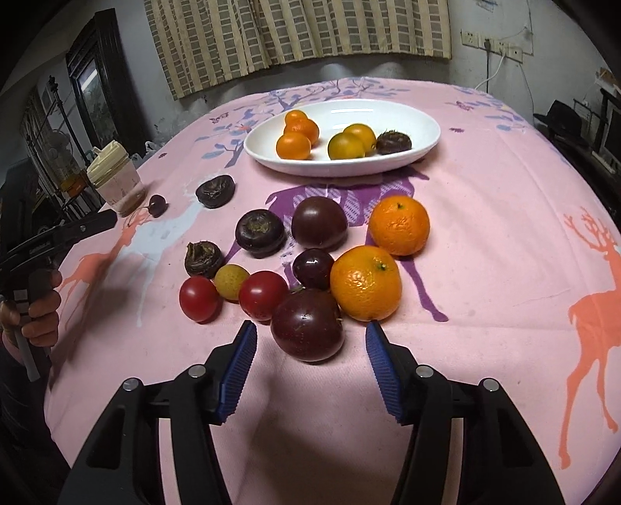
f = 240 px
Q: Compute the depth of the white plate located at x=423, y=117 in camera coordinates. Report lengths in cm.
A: 26.4 centimeters.
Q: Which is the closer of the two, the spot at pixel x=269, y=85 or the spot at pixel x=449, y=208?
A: I'd say the spot at pixel x=449, y=208.
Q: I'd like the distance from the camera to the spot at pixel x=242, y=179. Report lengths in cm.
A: Somewhere near 27.5 centimeters.
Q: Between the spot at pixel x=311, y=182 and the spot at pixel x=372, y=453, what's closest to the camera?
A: The spot at pixel x=372, y=453, by the look of it.
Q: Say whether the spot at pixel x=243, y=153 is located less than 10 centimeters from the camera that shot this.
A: no
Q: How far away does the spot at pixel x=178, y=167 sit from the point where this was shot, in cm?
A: Somewhere near 37.2 centimeters.
